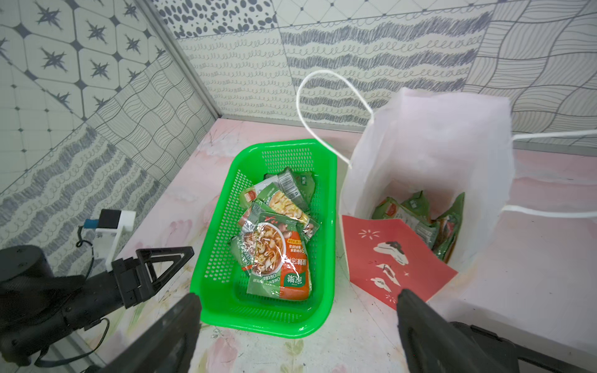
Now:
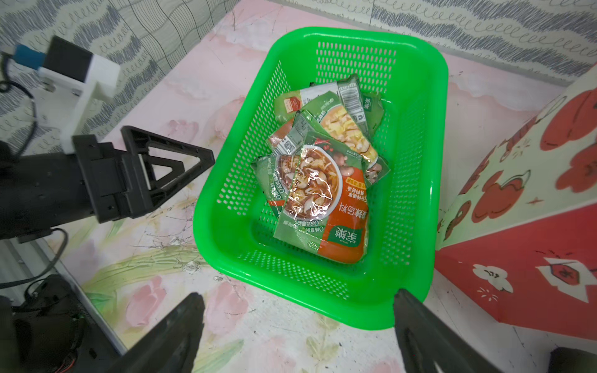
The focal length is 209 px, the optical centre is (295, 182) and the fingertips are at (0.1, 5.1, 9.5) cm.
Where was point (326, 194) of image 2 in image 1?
[277, 253]
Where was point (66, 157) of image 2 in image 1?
[108, 273]
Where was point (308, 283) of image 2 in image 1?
[274, 320]
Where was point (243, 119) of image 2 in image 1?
[218, 213]
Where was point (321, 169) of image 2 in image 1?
[271, 237]
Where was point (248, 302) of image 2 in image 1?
[237, 349]
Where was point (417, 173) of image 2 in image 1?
[333, 223]
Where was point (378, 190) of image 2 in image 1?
[316, 241]
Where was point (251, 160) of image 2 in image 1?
[227, 241]
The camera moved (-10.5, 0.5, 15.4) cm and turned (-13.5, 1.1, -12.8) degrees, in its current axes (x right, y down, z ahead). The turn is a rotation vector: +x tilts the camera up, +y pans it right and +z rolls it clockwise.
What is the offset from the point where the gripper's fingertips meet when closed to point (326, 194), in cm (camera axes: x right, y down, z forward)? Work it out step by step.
Same point in image 1: (277, 253)
Lens distortion: small
Corrected for the turn = (277, 253) rotated by (13.5, -1.1, 12.8) degrees = (265, 196)
Shift in x = 265 - 326 = -61 px
Pixels from centre = 265 - 295 = -30 px
Depth = (focal length * move right - pixels from centre * move ahead) / shift = (209 * (-10.5) - (-30) * 15.4) / (-61) = (-2194.5 - (-462)) / (-61) = -1732.5 / (-61) = 28.4 cm
Right of the camera = (x - centre x) * depth / focal length = (326 - 295) * 28.4 / 209 = 4.2 cm
Down from the camera = (y - centre y) * depth / focal length = (194 - 182) * 28.4 / 209 = 1.6 cm
Offset = (right, down, depth) - fingertips = (4.2, 1.6, 28.4) - (0.1, 5.1, 9.5) = (4.1, -3.5, 18.9) cm
Would the fingertips close on that exact spot? no
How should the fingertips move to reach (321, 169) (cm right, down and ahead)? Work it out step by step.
Same point in image 1: (271, 237)
Lens distortion: small
Corrected for the turn = (271, 237) rotated by (13.5, -1.1, 12.8) degrees = (262, 180)
Shift in x = 262 - 321 = -59 px
Pixels from centre = 262 - 295 = -33 px
Depth = (focal length * move right - pixels from centre * move ahead) / shift = (209 * (-10.5) - (-33) * 15.4) / (-59) = (-2194.5 - (-508.2)) / (-59) = -1686.3 / (-59) = 28.6 cm
Right of the camera: about 3.4 cm
Down from the camera: about -1.7 cm
Offset = (right, down, depth) - fingertips = (3.4, -1.7, 28.6) - (0.1, 5.1, 9.5) = (3.3, -6.8, 19.1) cm
Would the fingertips close on that exact spot? no
